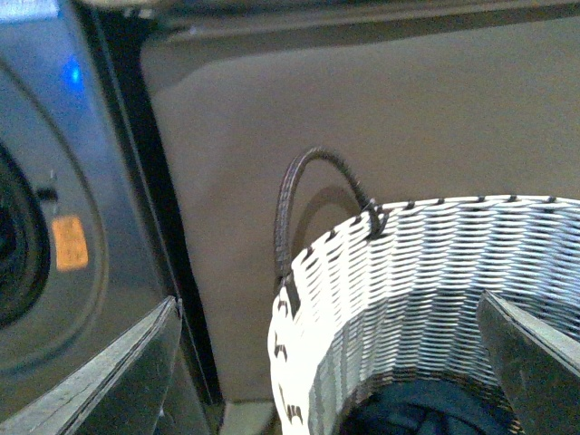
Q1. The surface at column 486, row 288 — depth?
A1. Roughly 42.2 centimeters.

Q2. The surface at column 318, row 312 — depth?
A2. Roughly 32.1 centimeters.

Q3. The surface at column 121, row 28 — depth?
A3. Roughly 31.0 centimeters.

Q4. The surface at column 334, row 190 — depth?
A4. Roughly 37.4 centimeters.

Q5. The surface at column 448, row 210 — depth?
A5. Roughly 37.7 centimeters.

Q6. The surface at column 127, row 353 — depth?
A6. Roughly 7.4 centimeters.

